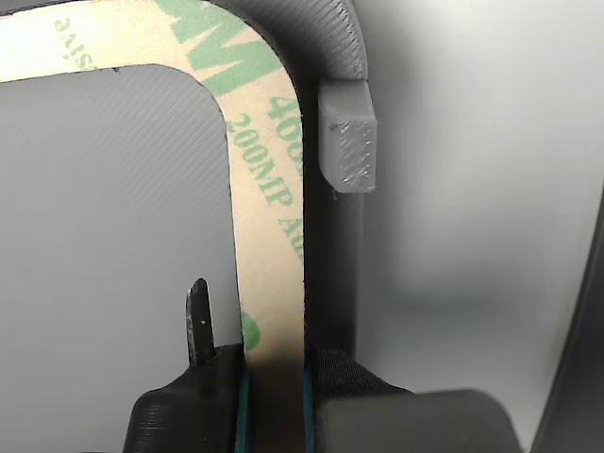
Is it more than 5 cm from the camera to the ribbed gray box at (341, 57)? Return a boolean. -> true
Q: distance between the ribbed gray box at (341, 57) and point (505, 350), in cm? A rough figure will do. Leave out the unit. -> 13
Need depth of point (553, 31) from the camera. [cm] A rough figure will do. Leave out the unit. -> 15
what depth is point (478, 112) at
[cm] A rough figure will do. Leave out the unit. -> 16
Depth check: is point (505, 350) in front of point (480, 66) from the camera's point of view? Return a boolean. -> false
